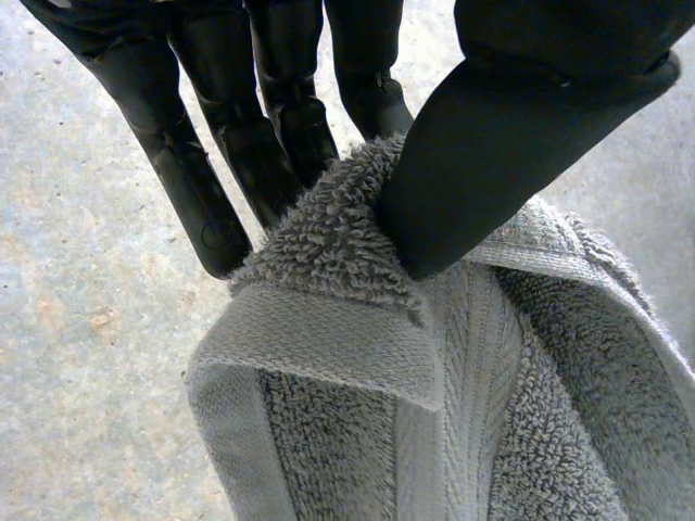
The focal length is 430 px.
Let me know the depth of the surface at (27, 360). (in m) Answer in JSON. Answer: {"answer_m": 0.525}
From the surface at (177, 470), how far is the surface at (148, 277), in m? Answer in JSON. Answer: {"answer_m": 0.273}
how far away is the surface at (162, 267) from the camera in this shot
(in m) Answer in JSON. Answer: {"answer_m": 0.593}
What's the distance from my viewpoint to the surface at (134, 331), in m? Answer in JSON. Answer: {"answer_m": 0.576}
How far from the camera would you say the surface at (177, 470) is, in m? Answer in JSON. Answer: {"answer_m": 0.591}
